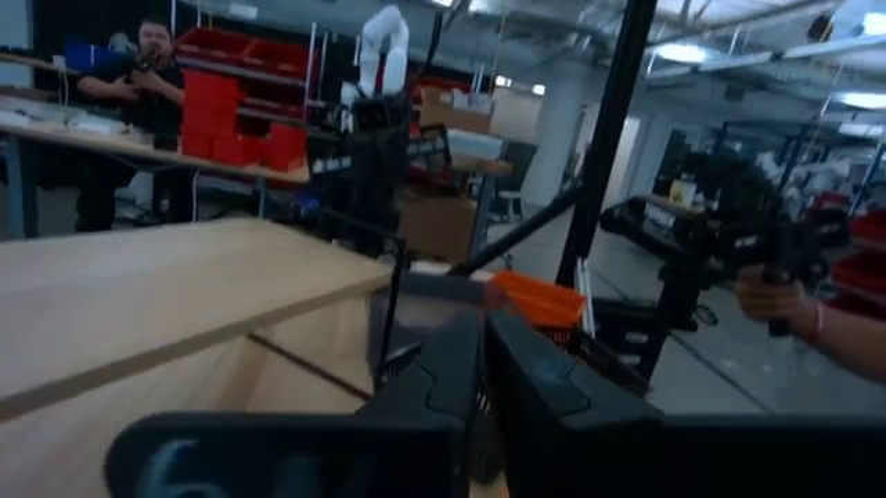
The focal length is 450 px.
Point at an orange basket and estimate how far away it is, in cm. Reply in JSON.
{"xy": [548, 303], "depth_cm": 70.1}
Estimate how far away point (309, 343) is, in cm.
51.9
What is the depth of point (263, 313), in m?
0.30
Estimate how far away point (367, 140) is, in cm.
56.6
